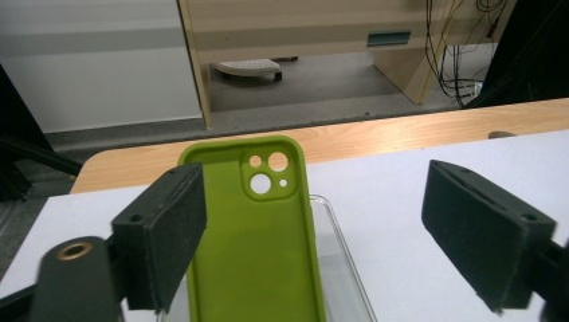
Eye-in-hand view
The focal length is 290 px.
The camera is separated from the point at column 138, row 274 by 2.5 inches.
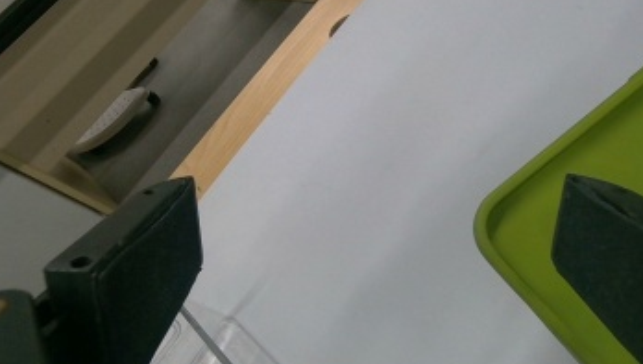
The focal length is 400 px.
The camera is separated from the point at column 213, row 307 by 12.6 inches.
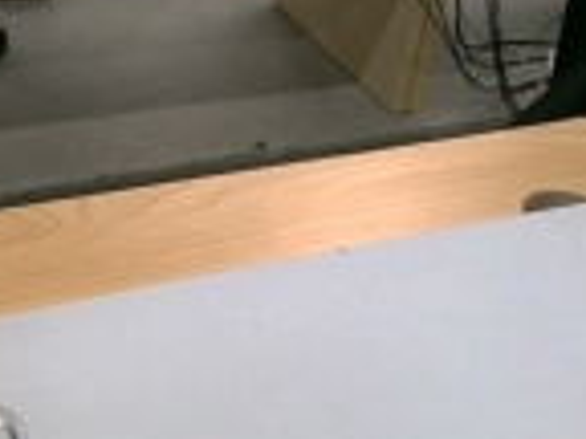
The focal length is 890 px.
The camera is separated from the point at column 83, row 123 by 63.5 inches.
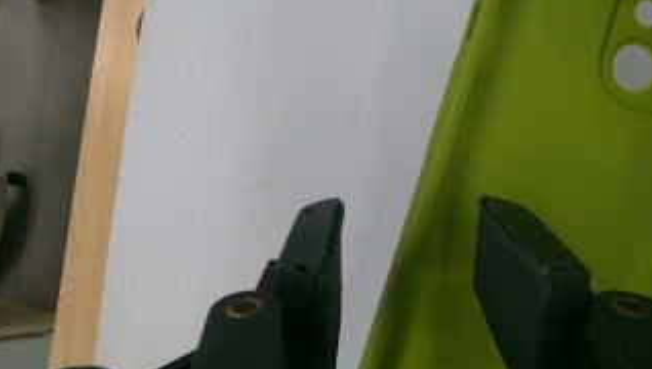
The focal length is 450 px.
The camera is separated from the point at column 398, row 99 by 10.0 inches.
